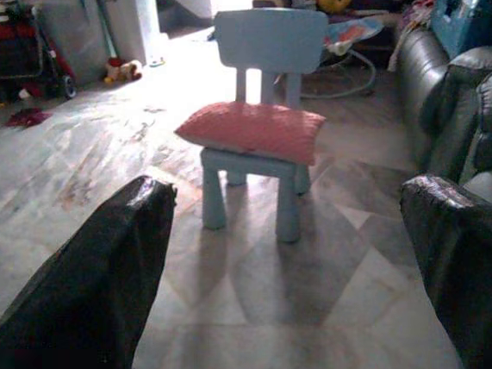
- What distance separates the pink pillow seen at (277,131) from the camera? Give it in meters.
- Roughly 0.924 m from the viewpoint.
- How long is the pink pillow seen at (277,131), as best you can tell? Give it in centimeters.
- Best guess, 35.2 cm.
